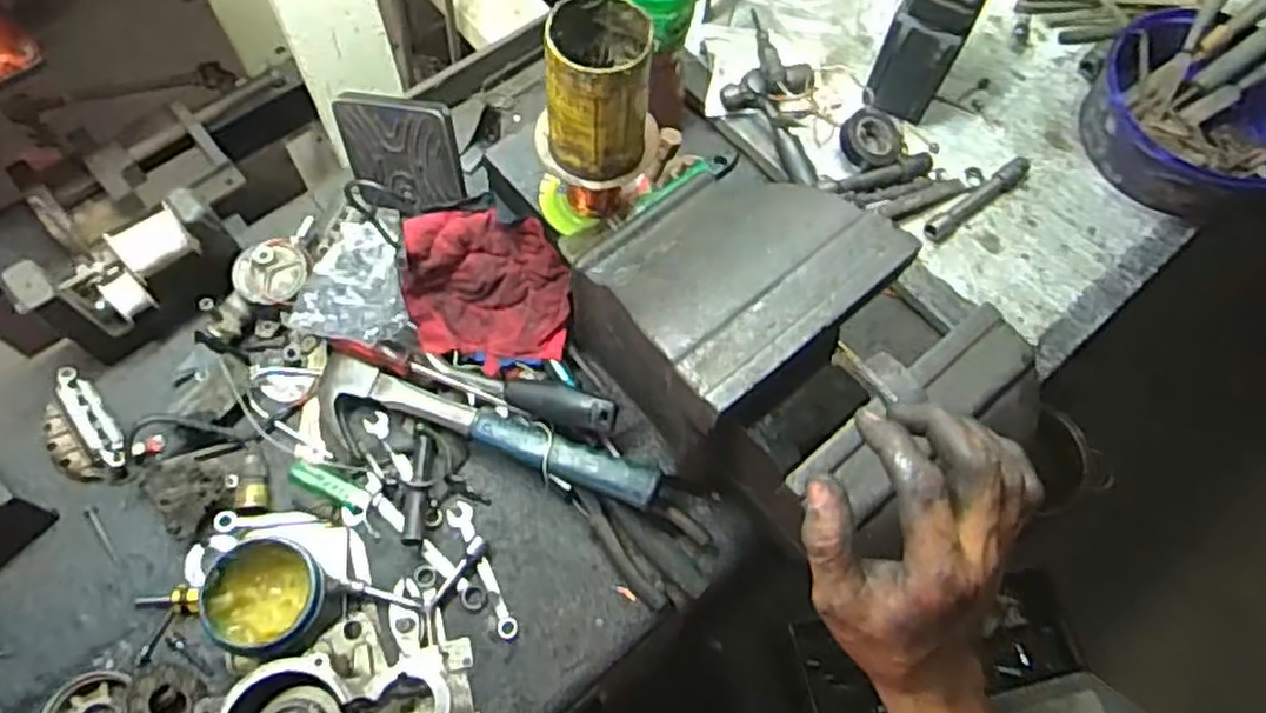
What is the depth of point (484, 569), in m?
0.724
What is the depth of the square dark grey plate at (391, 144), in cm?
68.9
